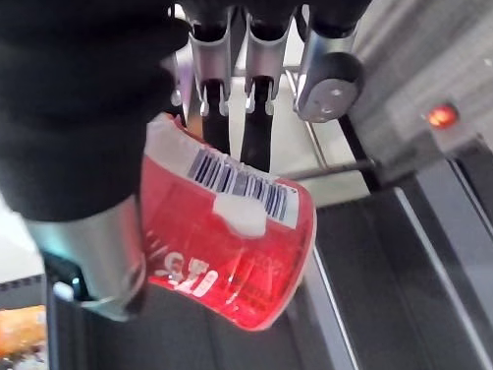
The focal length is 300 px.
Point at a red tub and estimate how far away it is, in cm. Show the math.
Pixel: (225, 237)
Edges: (180, 293), (243, 166)
Apparent span = √((243 − 180)² + (293 − 166)²) = 142 px
Actual span ≈ 5.0 cm
Depth = focal length × actual span / apparent span = 300 × 5.0 / 142 = 10.6 cm
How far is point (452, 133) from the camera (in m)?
0.82
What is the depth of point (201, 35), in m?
0.12
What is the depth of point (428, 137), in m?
0.88
